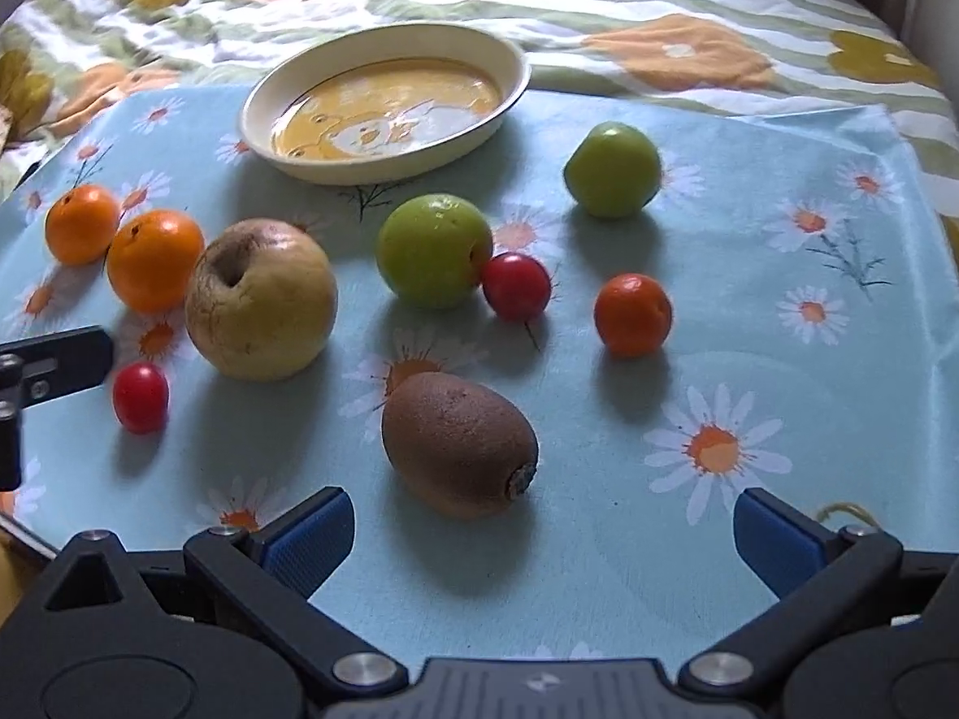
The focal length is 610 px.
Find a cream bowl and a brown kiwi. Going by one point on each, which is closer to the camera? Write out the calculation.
Cream bowl: pixel (388, 103), depth: about 39.4 cm
Brown kiwi: pixel (458, 446), depth: about 21.0 cm
Depths: 21.0 < 39.4
Answer: brown kiwi
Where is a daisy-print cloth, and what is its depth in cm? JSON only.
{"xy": [818, 412], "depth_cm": 25.4}
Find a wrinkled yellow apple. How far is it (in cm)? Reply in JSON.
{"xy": [262, 300], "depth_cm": 22.4}
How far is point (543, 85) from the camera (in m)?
0.72
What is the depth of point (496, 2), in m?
0.92
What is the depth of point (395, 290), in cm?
27.5
